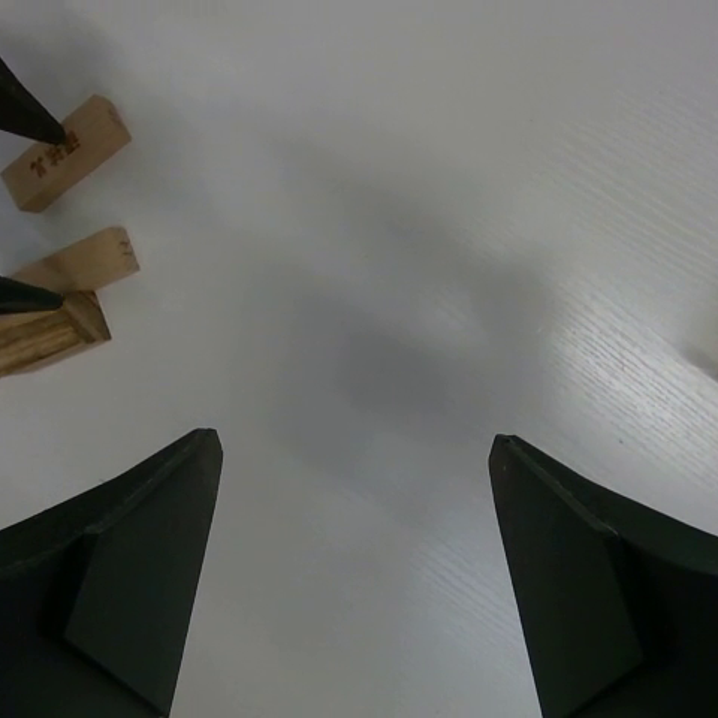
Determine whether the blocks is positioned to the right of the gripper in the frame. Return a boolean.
False
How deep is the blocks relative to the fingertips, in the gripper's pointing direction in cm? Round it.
It's 21 centimetres.
